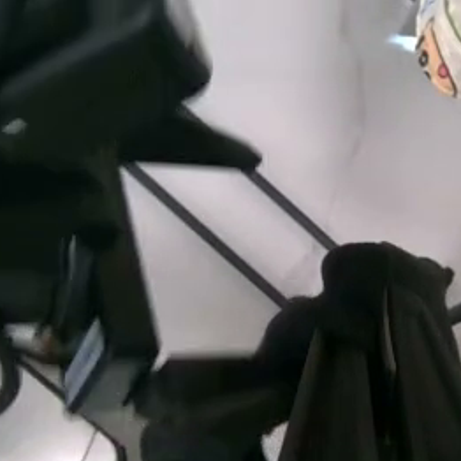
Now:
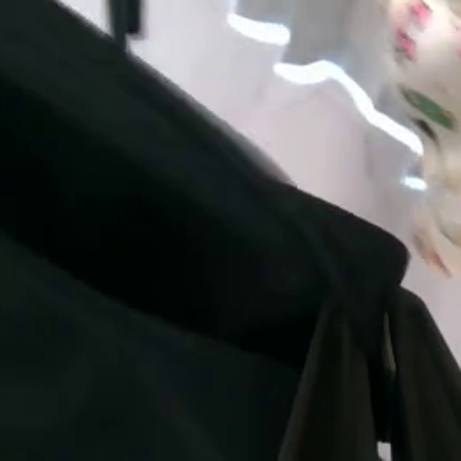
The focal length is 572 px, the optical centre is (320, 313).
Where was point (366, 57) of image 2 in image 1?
out of view
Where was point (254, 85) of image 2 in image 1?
out of view
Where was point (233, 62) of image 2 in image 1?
out of view
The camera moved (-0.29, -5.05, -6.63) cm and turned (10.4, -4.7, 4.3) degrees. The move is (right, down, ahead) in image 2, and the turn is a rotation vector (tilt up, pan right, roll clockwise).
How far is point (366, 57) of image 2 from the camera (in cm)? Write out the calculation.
In image 1: out of view, so can't triangulate
Depth by eye: about 134.5 cm
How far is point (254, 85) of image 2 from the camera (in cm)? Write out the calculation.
In image 1: out of view, so can't triangulate
Depth by eye: about 130.5 cm
